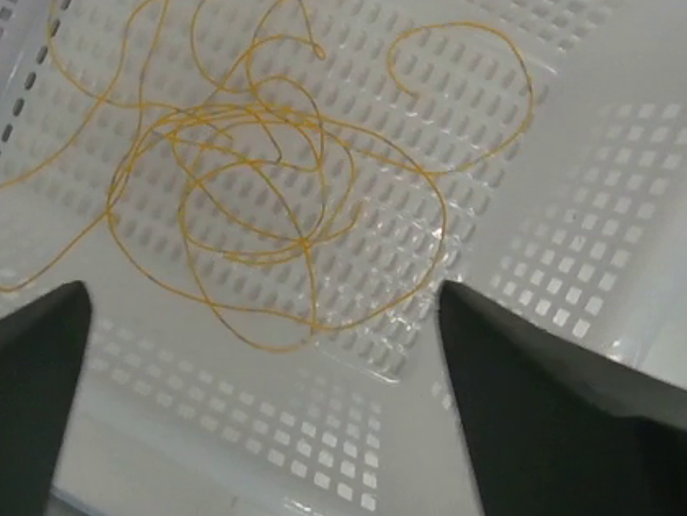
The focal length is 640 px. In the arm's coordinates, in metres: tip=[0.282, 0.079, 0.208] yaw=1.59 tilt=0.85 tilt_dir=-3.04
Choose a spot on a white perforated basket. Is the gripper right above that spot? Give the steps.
White perforated basket: pixel (645, 15)
Going straight down, the gripper lands at: (303, 240)
Error right in the image ~ 0.143 m
Error up in the image ~ 0.096 m
Image right, in the arm's axes = (cos(yaw), sin(yaw)) = (cos(1.59), sin(1.59)) = (-0.019, 1.000)
Image up, in the arm's axes = (-sin(yaw), cos(yaw)) = (-1.000, -0.019)
Move = error right * image right + error up * image up = 0.143 * (-0.019, 1.000) + 0.096 * (-1.000, -0.019) = (-0.099, 0.141) m
Goal = tip + move = (0.282, 0.079) + (-0.099, 0.141) = (0.183, 0.220) m
Length of the move = sqrt((-0.099)**2 + 0.141**2) = 0.172 m
Lined up (within 0.02 m)? 0.172 >= 0.02, so no
